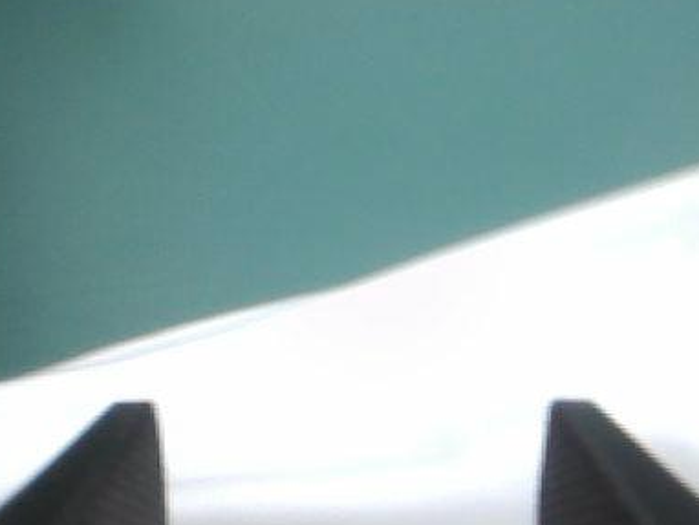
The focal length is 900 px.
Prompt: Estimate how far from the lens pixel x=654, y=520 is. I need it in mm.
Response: 87 millimeters.

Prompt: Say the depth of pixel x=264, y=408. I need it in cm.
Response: 24.8 centimeters.

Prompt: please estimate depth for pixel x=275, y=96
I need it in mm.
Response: 277 millimeters.

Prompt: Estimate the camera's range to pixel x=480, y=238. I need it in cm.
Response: 28.0 centimeters.

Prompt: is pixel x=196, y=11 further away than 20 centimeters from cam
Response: Yes.

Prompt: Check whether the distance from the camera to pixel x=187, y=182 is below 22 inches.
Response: Yes.

